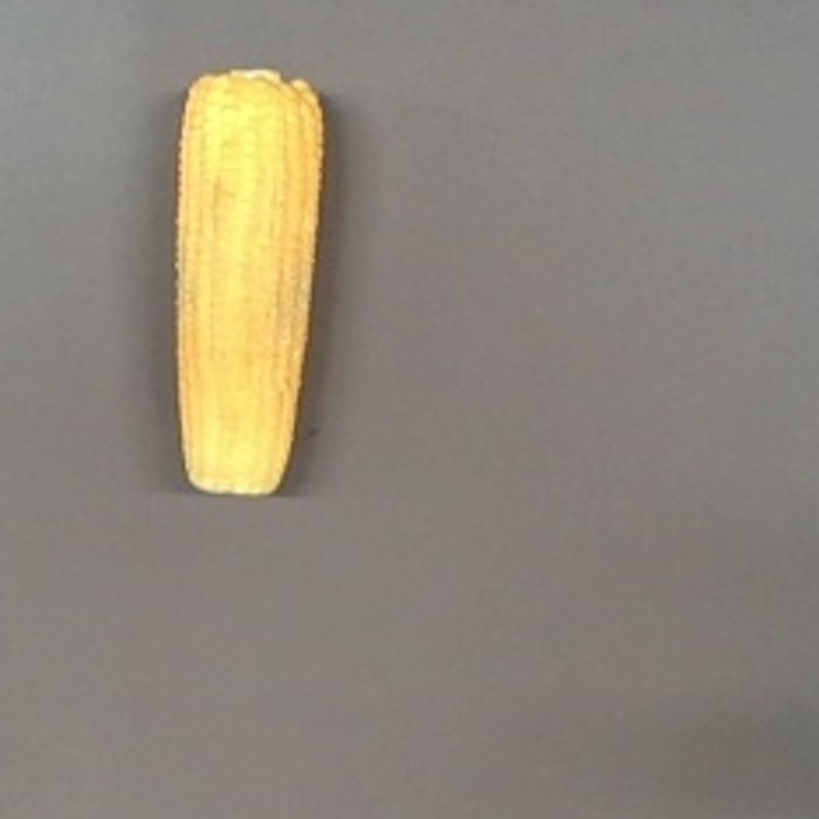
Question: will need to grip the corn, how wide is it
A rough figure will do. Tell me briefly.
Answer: The physical width of the corn comes out to 47 mm.

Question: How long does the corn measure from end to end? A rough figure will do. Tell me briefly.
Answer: Measured along its longest side, the corn is about 152 mm.

